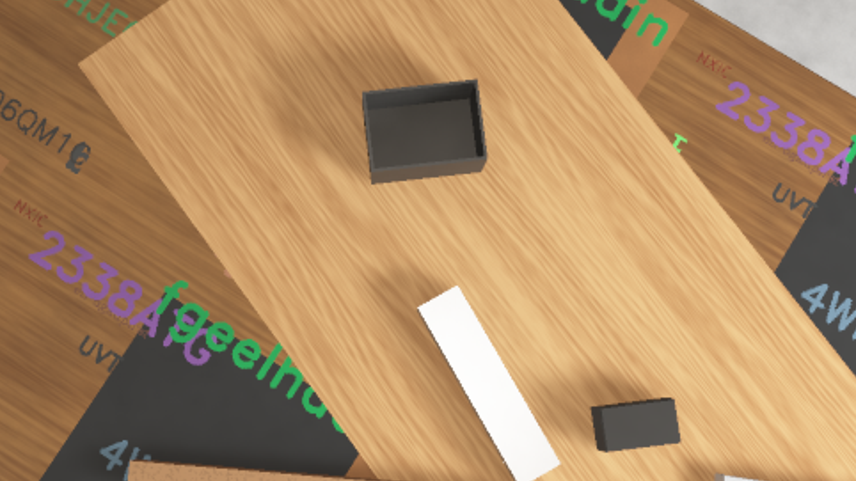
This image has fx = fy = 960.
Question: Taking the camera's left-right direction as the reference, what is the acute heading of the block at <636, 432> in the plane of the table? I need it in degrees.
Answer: roughly 8 deg

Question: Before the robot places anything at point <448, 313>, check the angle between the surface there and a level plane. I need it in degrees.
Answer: roughly 0 deg

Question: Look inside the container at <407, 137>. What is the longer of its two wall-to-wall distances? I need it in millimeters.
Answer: roughly 73 millimeters

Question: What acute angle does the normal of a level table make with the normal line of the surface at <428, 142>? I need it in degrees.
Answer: roughly 0 deg

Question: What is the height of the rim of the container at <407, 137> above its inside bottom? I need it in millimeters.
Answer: roughly 36 millimeters

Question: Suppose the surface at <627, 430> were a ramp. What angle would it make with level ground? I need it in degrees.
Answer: roughly 0 deg

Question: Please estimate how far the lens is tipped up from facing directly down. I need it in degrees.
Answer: roughly 9 deg

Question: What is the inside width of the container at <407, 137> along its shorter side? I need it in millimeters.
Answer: roughly 50 millimeters

